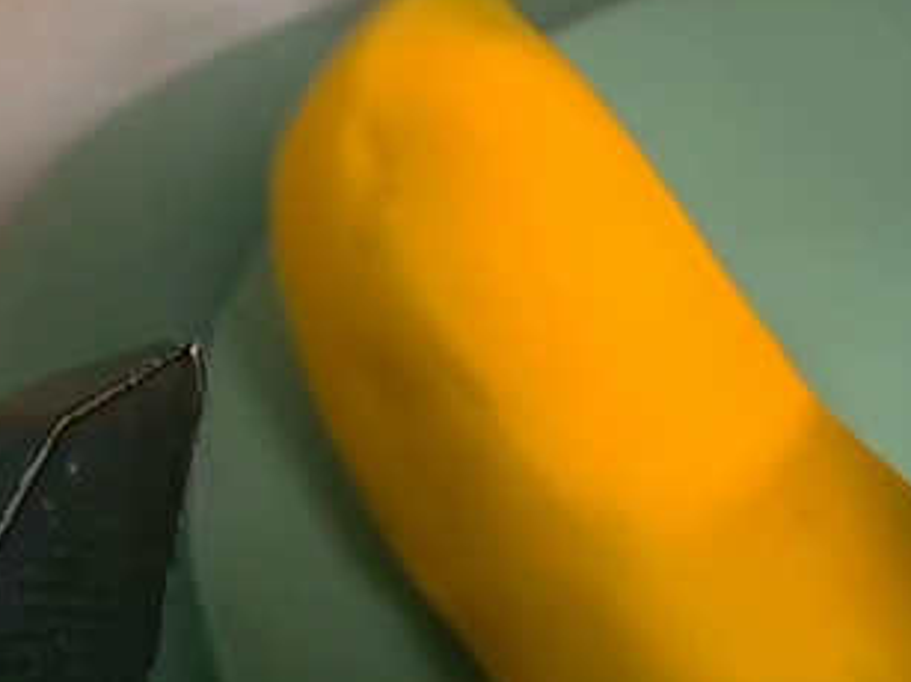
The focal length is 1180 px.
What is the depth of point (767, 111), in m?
0.179
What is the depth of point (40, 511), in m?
0.070
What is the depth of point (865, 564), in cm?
9.7
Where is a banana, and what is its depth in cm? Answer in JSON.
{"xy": [778, 671], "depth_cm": 8.9}
